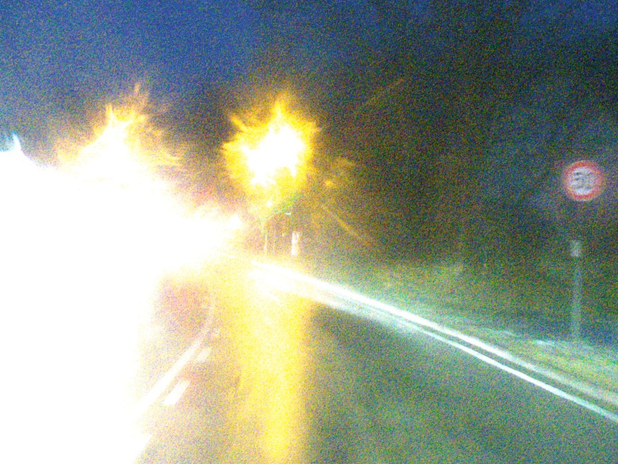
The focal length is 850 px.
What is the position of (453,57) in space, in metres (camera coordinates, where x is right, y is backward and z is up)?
(3.64, -21.24, 4.18)

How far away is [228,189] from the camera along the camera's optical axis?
234 ft

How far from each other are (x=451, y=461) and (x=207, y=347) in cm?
705

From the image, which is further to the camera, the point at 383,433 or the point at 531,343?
the point at 531,343

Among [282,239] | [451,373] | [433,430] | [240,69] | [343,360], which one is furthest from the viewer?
[282,239]

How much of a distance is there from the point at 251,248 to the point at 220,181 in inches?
237

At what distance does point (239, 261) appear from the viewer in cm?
7142

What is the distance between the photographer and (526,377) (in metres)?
10.0

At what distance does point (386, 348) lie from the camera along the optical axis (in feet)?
41.6

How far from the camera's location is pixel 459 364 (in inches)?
435

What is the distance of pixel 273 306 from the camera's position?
2109 centimetres

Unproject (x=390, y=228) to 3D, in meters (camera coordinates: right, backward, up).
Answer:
(2.79, -28.99, 0.10)

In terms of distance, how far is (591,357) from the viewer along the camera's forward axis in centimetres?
1020

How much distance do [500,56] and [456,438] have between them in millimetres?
18844

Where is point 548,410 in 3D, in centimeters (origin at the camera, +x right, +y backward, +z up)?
(223, -778, -159)

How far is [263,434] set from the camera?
23.0 feet

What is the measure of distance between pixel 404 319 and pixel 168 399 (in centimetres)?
936

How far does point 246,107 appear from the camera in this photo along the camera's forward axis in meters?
26.2

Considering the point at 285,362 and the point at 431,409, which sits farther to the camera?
the point at 285,362

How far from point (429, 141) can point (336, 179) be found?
13.0 meters

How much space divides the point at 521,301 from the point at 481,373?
16.4 m

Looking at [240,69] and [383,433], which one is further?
[240,69]

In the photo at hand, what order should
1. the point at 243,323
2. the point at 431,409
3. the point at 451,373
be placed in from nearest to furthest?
the point at 431,409 < the point at 451,373 < the point at 243,323
